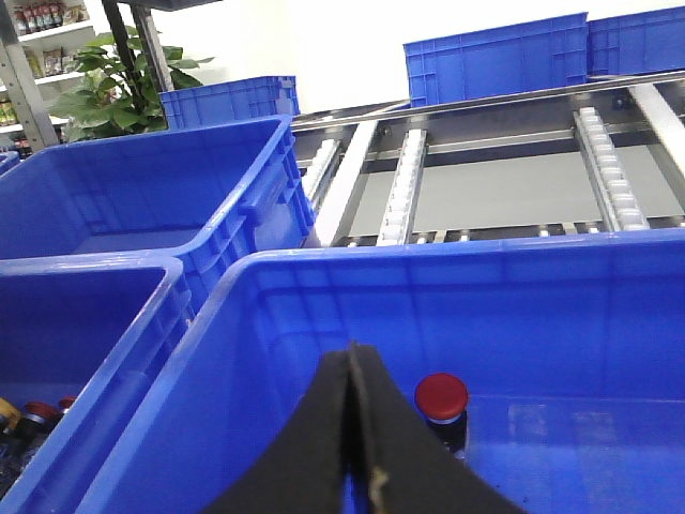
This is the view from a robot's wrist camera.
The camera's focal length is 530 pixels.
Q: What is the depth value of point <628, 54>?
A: Around 154.1 centimeters.
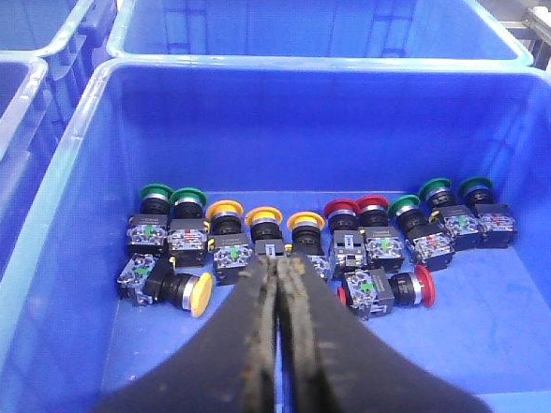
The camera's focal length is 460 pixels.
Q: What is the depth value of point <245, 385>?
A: Around 6.1 centimeters.
